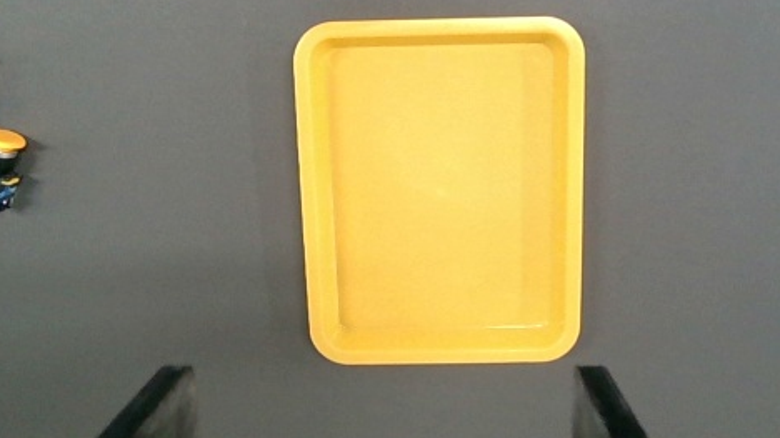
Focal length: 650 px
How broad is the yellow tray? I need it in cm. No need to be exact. Around 26 centimetres, I'd say.
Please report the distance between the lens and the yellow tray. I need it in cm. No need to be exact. The yellow tray sits about 62 centimetres away.
